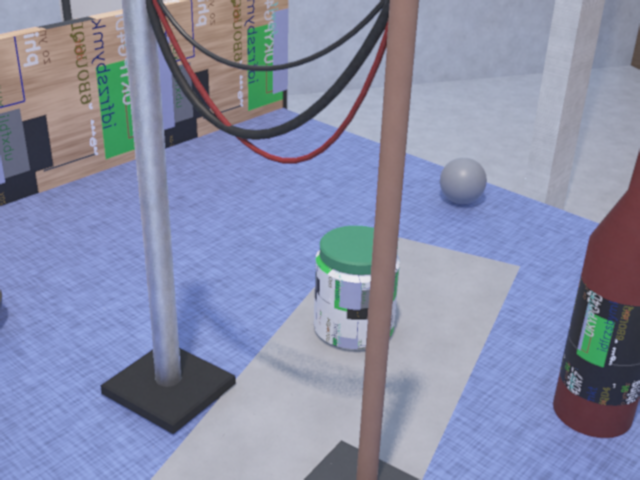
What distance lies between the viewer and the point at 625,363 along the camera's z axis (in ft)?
2.377

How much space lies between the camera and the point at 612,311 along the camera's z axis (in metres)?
0.703

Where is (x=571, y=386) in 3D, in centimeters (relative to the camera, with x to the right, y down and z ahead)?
(23.4, 13.6, 76.3)

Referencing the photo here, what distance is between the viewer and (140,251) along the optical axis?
1.040m

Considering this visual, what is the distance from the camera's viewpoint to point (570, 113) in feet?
8.947

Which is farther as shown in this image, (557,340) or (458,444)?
(557,340)

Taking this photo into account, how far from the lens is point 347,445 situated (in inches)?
28.72

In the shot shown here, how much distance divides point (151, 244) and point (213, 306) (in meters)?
0.238

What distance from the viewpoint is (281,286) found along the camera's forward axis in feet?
3.211

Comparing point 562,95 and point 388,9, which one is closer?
point 388,9

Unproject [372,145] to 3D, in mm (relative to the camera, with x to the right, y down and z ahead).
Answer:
(87, -156, 1357)

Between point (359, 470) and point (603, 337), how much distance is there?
0.243 meters

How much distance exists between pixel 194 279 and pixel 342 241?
0.223 meters

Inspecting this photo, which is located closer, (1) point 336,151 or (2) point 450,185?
(2) point 450,185

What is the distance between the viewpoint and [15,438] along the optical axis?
747 millimetres

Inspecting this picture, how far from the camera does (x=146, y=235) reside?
27.98 inches

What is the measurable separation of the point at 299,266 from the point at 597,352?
0.404 meters

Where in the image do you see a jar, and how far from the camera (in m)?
(345, 286), 0.830 m
